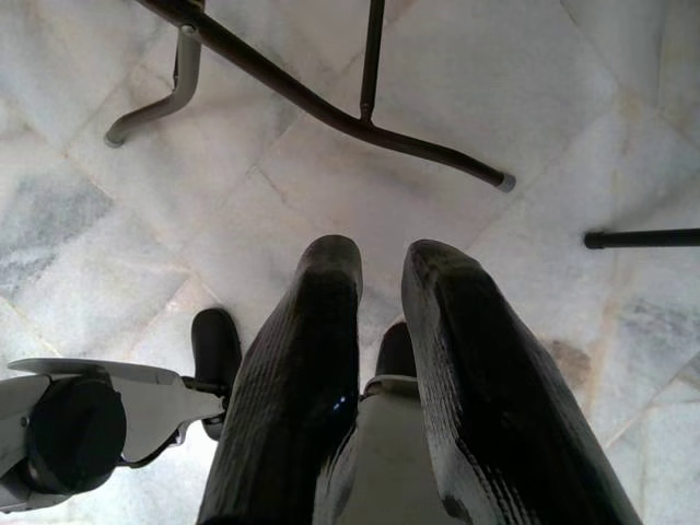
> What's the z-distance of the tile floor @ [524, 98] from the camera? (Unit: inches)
26
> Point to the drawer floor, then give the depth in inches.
Not found.
